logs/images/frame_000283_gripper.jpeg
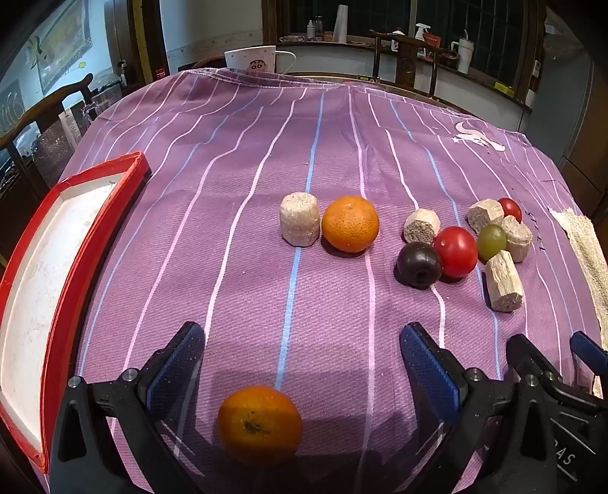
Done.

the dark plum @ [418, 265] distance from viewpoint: 116 millimeters
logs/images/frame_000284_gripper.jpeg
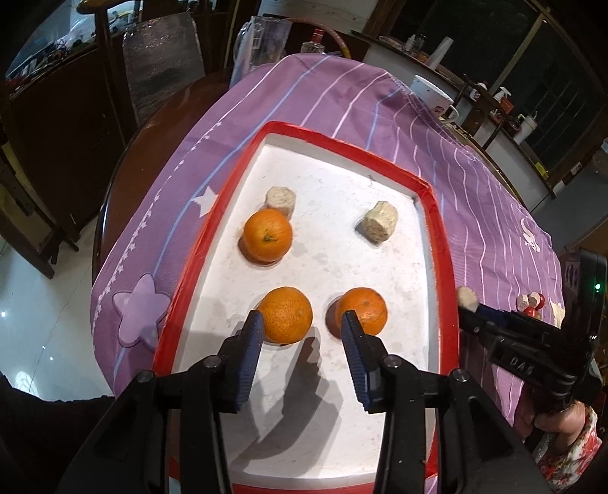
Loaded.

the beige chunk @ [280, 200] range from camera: 167 millimeters
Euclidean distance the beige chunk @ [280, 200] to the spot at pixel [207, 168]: 91 millimeters
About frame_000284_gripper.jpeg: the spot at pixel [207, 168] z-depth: 197 millimeters
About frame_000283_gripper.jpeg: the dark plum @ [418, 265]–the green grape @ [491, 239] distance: 74 millimeters
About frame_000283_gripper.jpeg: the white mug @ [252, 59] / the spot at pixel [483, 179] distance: 416 millimeters
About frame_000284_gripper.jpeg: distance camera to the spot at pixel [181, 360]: 122 millimeters
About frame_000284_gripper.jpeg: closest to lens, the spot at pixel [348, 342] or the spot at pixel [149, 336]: the spot at pixel [348, 342]
